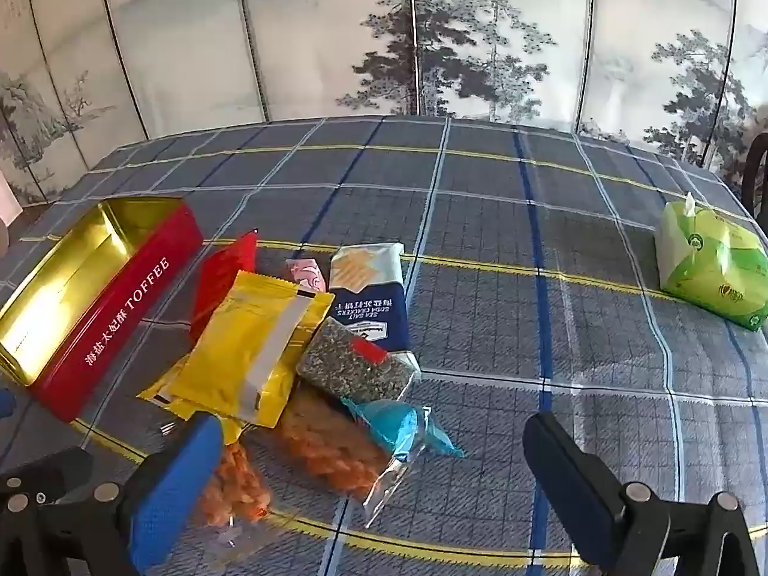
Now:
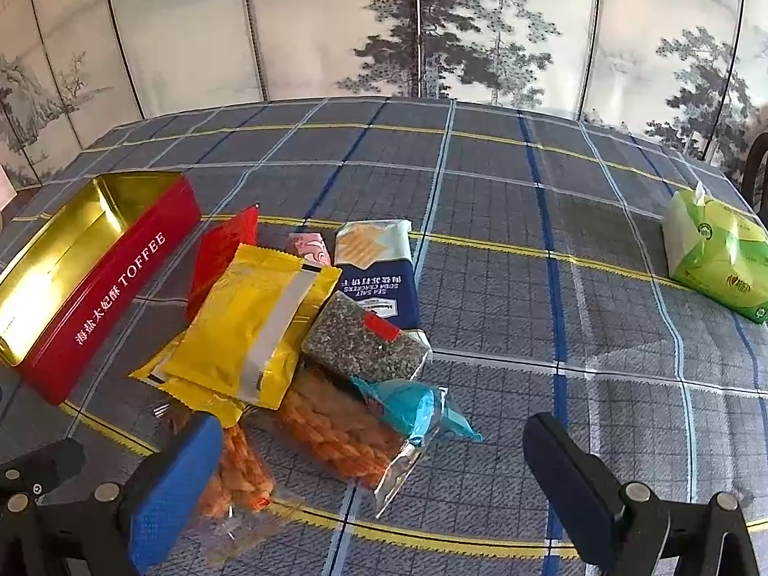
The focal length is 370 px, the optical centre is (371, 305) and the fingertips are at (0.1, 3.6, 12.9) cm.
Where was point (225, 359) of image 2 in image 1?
[225, 381]
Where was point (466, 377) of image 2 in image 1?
[454, 396]
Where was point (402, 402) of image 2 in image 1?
[387, 421]
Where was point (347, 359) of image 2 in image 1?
[338, 381]
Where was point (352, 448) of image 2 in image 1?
[343, 463]
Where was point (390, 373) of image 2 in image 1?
[378, 394]
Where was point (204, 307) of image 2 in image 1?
[206, 332]
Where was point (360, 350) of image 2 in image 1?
[350, 373]
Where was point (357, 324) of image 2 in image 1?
[346, 348]
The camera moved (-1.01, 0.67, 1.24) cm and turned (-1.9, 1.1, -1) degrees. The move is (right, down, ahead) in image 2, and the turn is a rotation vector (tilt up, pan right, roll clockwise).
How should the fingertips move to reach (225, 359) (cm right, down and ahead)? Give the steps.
In image 1: (225, 381)
Lens distortion: small
Without the rotation = (225, 381) rotated by (1.9, -1.1, 1) degrees = (216, 366)
Shift in x = 216 - 225 = -9 px, too small to triangulate
Estimated depth ≈ 18.1 cm
Right of the camera ≈ -7.6 cm
Down from the camera ≈ 2.9 cm
From the fingertips = (right, down, depth) - fingertips = (-7.6, 2.9, 18.1) - (0.1, 3.6, 12.9) = (-7.7, -0.7, 5.2) cm
Between the fingers? no
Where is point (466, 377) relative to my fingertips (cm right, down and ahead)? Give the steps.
In image 1: (454, 396)
Lens distortion: small
Without the rotation = (454, 396) rotated by (1.9, -1.1, 1) degrees = (444, 384)
Shift in x = 444 - 466 = -22 px
Pixels from centre = 444 - 371 = 73 px
Depth = (focal length * move right - pixels from centre * move ahead) / shift = (370 * (-1.01) - 73 * 1.24) / (-22) = (-373.7 - 90.52) / (-22) = -464.22 / (-22) = 21.1 cm
Right of the camera ≈ 5.7 cm
Down from the camera ≈ 4.3 cm
From the fingertips = (right, down, depth) - fingertips = (5.7, 4.3, 21.1) - (0.1, 3.6, 12.9) = (5.6, 0.7, 8.2) cm
Between the fingers? no
